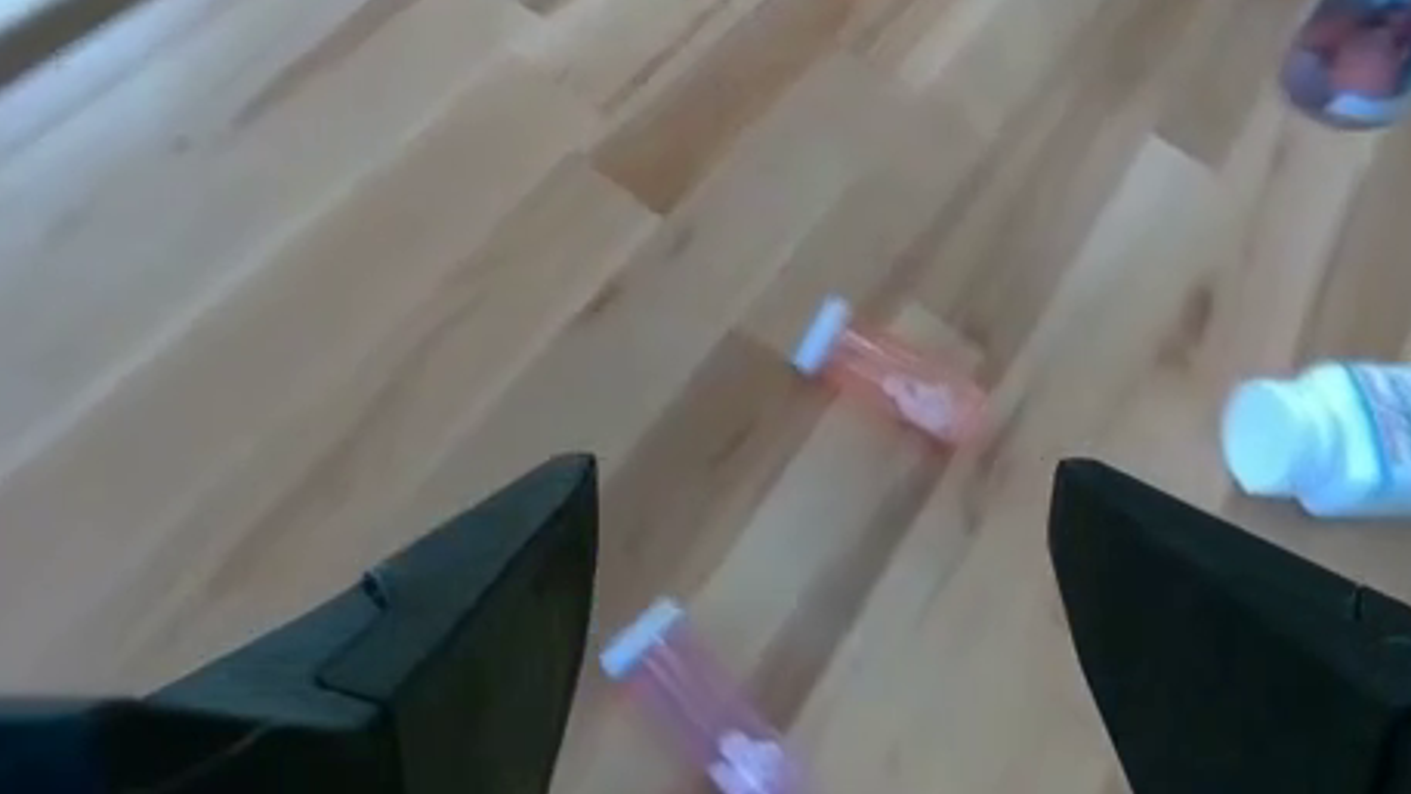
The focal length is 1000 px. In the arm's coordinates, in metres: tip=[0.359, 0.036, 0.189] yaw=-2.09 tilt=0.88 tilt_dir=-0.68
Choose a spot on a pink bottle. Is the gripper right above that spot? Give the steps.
Pink bottle: pixel (656, 653)
Spot straight below the gripper: (660, 748)
Error right in the image ≈ -0.004 m
Error up in the image ≈ 0.025 m
Image right, in the arm's axes = (cos(yaw), sin(yaw)) = (cos(-2.09), sin(-2.09)) = (-0.496, -0.868)
Image up, in the arm's axes = (-sin(yaw), cos(yaw)) = (0.868, -0.496)
Move = error right × image right + error up × image up = -0.004 × (-0.496, -0.868) + 0.025 × (0.868, -0.496) = (0.024, -0.009) m
Goal = tip + move = (0.359, 0.036) + (0.024, -0.009) = (0.383, 0.027) m
Length of the move = √(0.024² + (-0.009)²) = 0.026 m
Lined up (within 0.02 m)? 0.026 ≥ 0.02, so no
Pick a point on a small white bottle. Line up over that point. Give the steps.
Small white bottle: pixel (1360, 437)
Spot straight below the gripper: (660, 748)
Error right in the image ≈ 0.225 m
Error up in the image ≈ 0.096 m
Image right, in the arm's axes = (cos(yaw), sin(yaw)) = (cos(-2.09), sin(-2.09)) = (-0.496, -0.868)
Image up, in the arm's axes = (-sin(yaw), cos(yaw)) = (0.868, -0.496)
Move = error right × image right + error up × image up = 0.225 × (-0.496, -0.868) + 0.096 × (0.868, -0.496) = (-0.028, -0.243) m
Goal = tip + move = (0.359, 0.036) + (-0.028, -0.243) = (0.331, -0.207) m
Length of the move = √((-0.028)² + (-0.243)²) = 0.245 m
Lined up before the move (within 0.02 m)? 0.245 ≥ 0.02, so no
